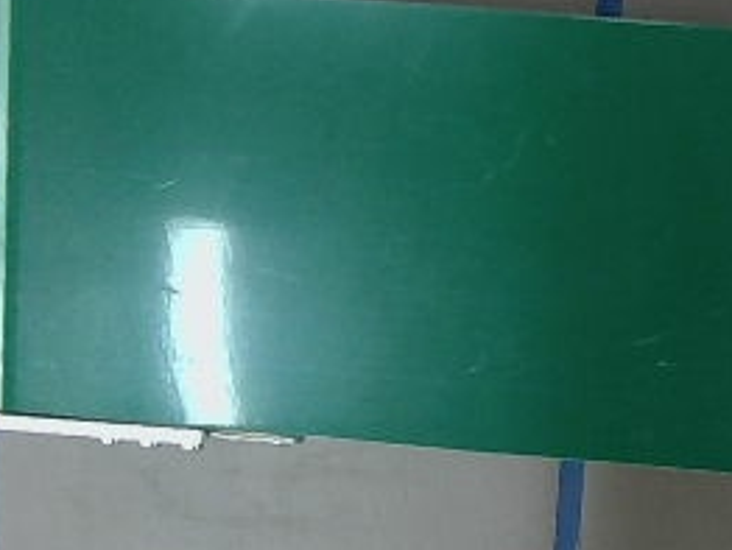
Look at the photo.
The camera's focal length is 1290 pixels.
Of the spot at (132,492) and the spot at (641,241), the camera is closer to the spot at (641,241).
The spot at (9,180) appears at a camera distance of 17.9 inches.
In camera coordinates, the spot at (180,4) has a depth of 17.3 inches.
distance from the spot at (15,280) to the spot at (180,4) is roughly 4.3 inches
The z-distance from the camera to the spot at (15,280) is 18.0 inches.
The camera depth at the spot at (699,280) is 16.8 inches.
The spot at (342,336) lies at roughly 17.5 inches from the camera.
